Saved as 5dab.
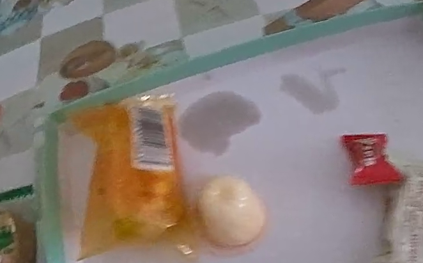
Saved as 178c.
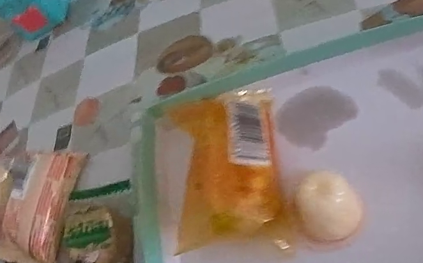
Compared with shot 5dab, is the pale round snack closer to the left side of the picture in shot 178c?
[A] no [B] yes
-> [A] no
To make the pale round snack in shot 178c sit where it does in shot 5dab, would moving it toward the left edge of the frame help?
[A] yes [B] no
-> [A] yes
